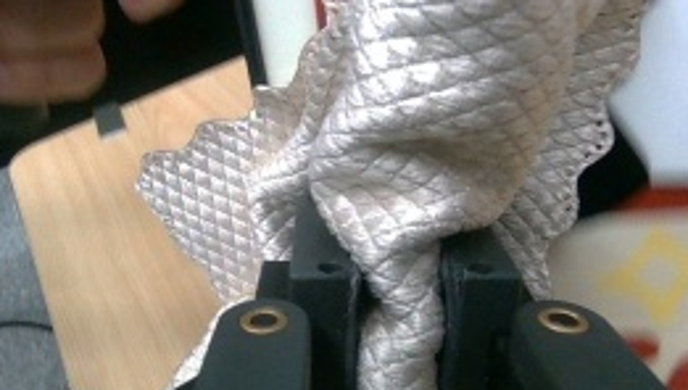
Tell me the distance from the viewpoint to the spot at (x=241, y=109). Around 0.439 m.
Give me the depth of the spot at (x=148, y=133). Close to 0.434 m.
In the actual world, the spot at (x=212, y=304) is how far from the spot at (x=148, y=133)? Around 0.191 m.
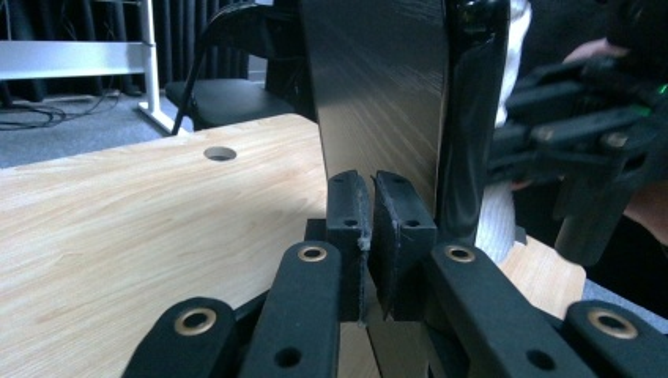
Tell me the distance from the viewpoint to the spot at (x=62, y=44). Around 1.486 m.
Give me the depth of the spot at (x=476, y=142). Close to 0.098 m.
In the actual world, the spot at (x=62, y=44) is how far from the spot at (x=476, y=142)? Around 1.956 m.
